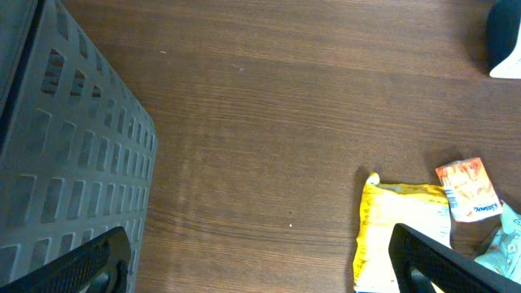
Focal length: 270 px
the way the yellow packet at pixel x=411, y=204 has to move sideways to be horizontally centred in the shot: left.
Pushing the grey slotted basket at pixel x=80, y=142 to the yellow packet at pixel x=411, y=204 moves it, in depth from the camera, farther
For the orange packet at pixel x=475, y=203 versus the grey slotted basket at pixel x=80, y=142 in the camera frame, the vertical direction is down.
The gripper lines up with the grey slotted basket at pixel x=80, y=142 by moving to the left.
